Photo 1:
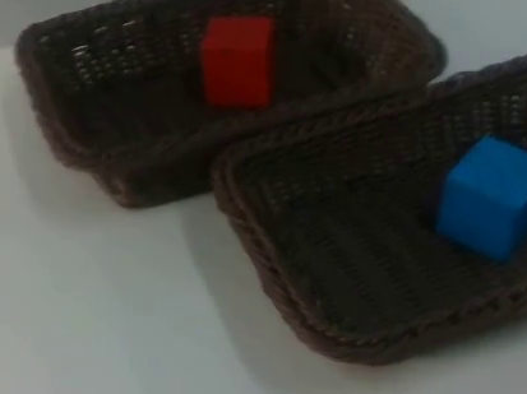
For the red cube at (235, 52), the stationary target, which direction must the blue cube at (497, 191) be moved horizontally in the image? left
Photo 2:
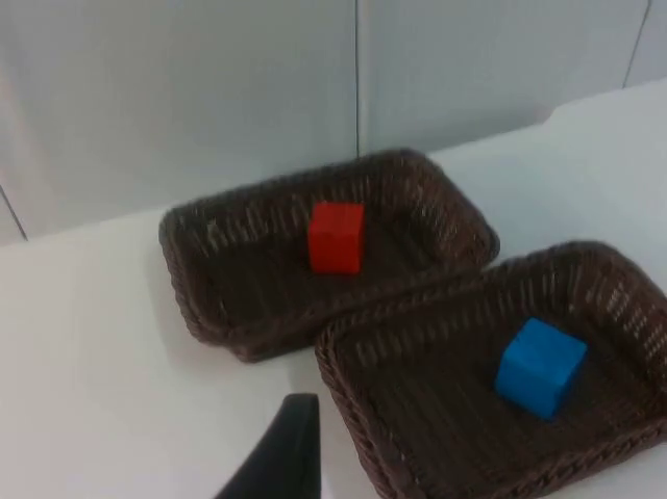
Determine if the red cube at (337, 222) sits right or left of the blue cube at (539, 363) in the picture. left
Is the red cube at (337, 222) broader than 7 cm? no
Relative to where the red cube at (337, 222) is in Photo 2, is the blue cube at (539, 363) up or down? down
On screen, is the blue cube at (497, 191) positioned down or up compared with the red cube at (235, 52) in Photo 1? down
